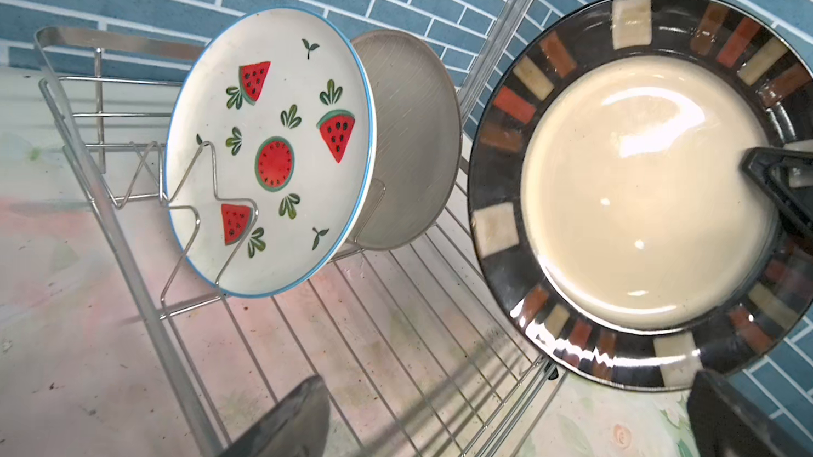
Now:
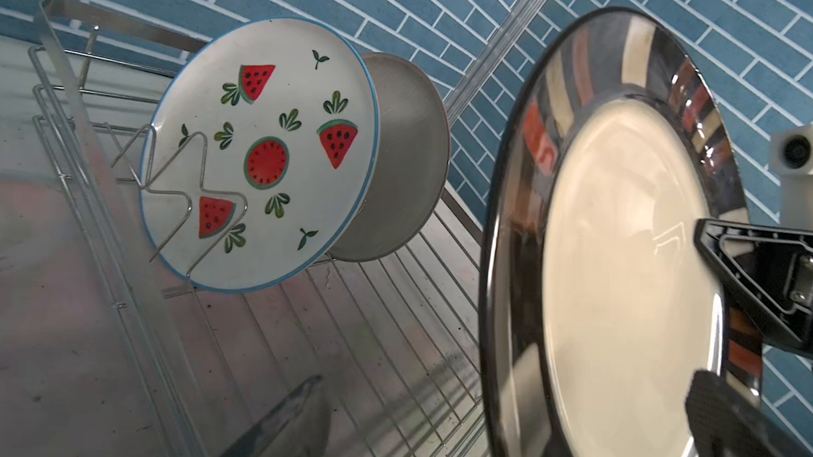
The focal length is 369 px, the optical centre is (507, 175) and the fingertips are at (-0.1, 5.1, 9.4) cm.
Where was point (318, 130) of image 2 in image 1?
[317, 124]
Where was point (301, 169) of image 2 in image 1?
[307, 166]
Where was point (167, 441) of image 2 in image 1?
[199, 446]
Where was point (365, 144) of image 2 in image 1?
[363, 134]
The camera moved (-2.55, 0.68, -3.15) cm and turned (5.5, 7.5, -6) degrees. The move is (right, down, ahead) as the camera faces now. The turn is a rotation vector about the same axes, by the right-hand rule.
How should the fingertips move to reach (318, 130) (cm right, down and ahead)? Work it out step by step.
Match in image 1: (317, 124)
Lens distortion: small
Corrected for the turn = (317, 124) rotated by (-5.5, -7.5, 6) degrees = (259, 134)
Parallax in x = 259 - 318 = -59 px
Pixels from centre = 259 - 507 = -248 px
Depth = (focal length · move right - pixels from centre · move ahead) / parallax = (369 · (-2.55) - (-248) · (-3.15)) / (-59) = (-940.95 - 781.2) / (-59) = -1722.15 / (-59) = 29.2 cm
Right of the camera ≈ -15.0 cm
Down from the camera ≈ -3.4 cm
Offset = (right, down, depth) - fingertips = (-15.0, -3.4, 29.2) - (-0.1, 5.1, 9.4) = (-14.9, -8.5, 19.8) cm
Between the fingers? no
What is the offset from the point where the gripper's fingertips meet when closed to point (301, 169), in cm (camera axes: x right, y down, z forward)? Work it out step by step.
Match in image 1: (307, 166)
Lens distortion: small
Corrected for the turn = (307, 166) rotated by (-5.5, -7.5, 6) degrees = (240, 177)
Parallax in x = 240 - 301 = -61 px
Pixels from centre = 240 - 507 = -267 px
Depth = (focal length · move right - pixels from centre · move ahead) / parallax = (369 · (-2.55) - (-267) · (-3.15)) / (-61) = (-940.95 - 841.05) / (-61) = -1782 / (-61) = 29.2 cm
Right of the camera = (x - centre x) · depth / focal length = (301 - 507) · 29.2 / 369 = -16.3 cm
Down from the camera = (y - centre y) · depth / focal length = (169 - 175) · 29.2 / 369 = -0.5 cm
Offset = (right, down, depth) - fingertips = (-16.3, -0.5, 29.2) - (-0.1, 5.1, 9.4) = (-16.2, -5.6, 19.8) cm
Between the fingers? no
